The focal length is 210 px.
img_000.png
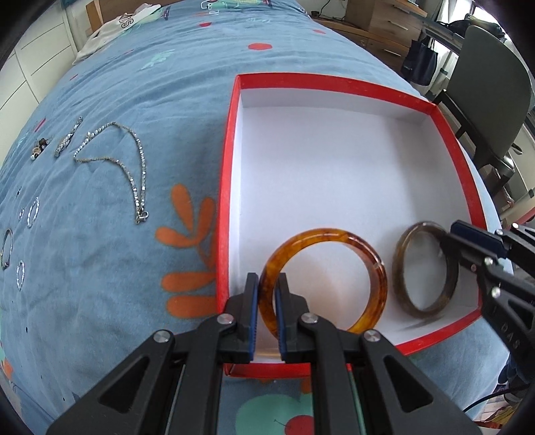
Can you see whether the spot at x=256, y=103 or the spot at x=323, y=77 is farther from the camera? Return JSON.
{"result": "spot at x=256, y=103"}
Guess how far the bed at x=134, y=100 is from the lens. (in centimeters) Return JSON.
{"result_cm": 19.0}
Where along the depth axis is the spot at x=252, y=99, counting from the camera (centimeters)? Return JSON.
{"result_cm": 16.1}
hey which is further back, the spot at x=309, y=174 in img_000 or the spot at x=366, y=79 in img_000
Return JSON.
{"result": "spot at x=366, y=79 in img_000"}
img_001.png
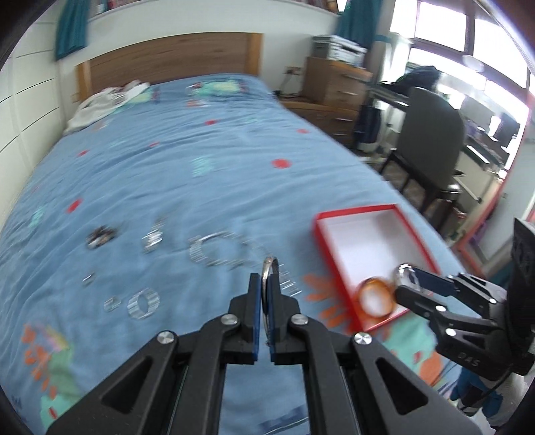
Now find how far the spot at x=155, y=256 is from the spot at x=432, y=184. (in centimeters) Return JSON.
{"result_cm": 115.9}
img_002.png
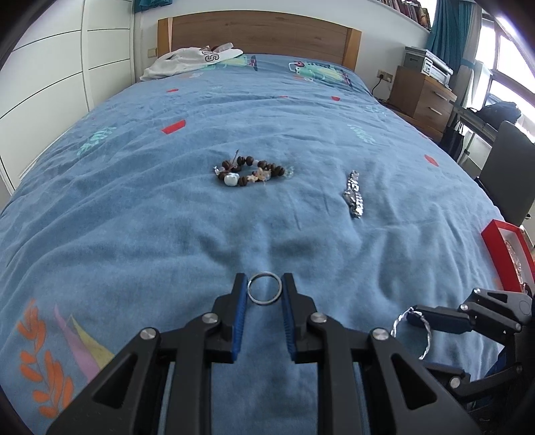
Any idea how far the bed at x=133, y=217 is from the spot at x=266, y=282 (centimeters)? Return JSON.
{"result_cm": 12.7}
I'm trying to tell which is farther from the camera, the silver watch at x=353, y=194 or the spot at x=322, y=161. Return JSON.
{"result": "spot at x=322, y=161"}
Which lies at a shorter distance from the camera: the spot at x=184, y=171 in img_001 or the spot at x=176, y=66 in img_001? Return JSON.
{"result": "spot at x=184, y=171 in img_001"}
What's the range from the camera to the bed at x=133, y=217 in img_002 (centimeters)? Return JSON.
{"result_cm": 15.5}
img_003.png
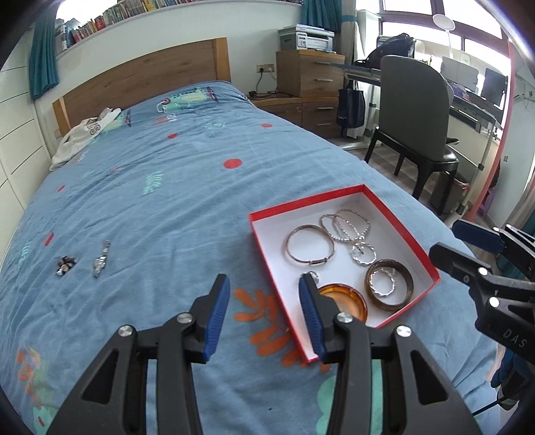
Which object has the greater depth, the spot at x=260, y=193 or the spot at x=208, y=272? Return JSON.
{"result": "spot at x=260, y=193"}
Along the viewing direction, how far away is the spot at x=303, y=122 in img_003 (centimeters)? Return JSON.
{"result_cm": 157.0}
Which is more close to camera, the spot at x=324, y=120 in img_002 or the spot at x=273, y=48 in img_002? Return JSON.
{"result": "spot at x=324, y=120 in img_002"}
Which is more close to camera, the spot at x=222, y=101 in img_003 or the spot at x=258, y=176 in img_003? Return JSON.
{"result": "spot at x=258, y=176 in img_003"}
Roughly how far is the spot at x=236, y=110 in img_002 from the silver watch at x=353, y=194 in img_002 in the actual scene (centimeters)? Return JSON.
{"result_cm": 26.9}
